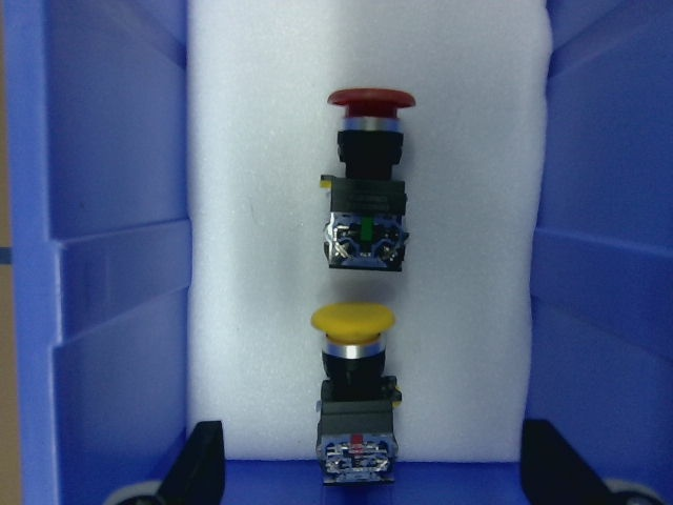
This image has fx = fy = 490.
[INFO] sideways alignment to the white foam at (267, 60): left by 0.05 metres
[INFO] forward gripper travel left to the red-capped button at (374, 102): 0.05 metres
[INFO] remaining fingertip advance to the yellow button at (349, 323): 0.06 metres
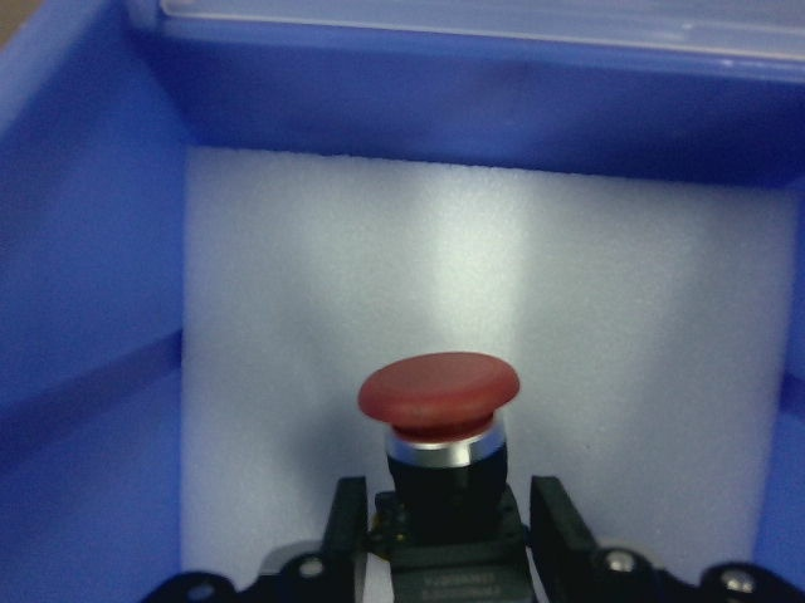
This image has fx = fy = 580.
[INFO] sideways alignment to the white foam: right by 0.05 metres
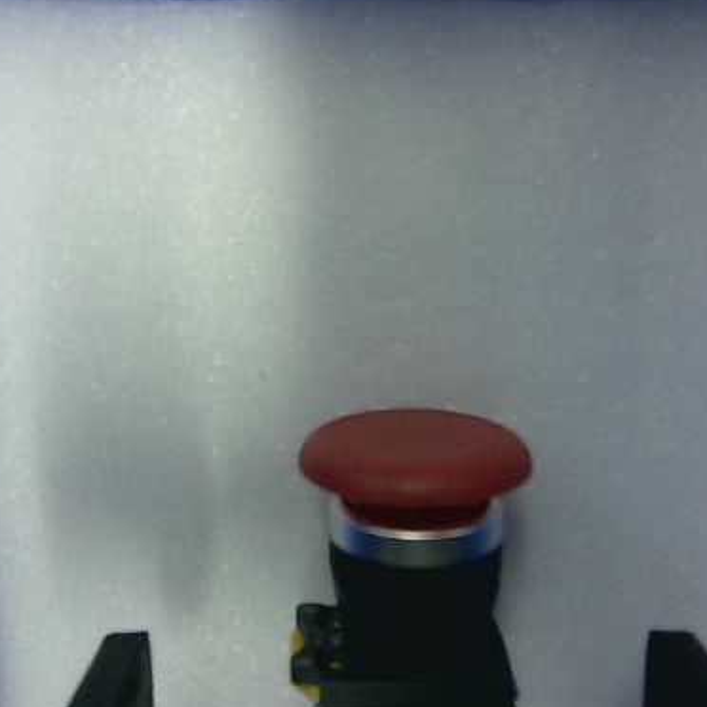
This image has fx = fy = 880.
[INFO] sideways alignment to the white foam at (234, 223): left by 0.03 metres
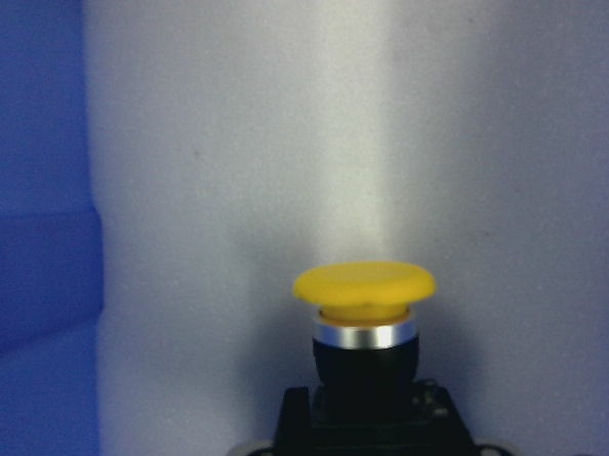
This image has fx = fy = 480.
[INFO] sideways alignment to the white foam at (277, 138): left by 0.03 metres
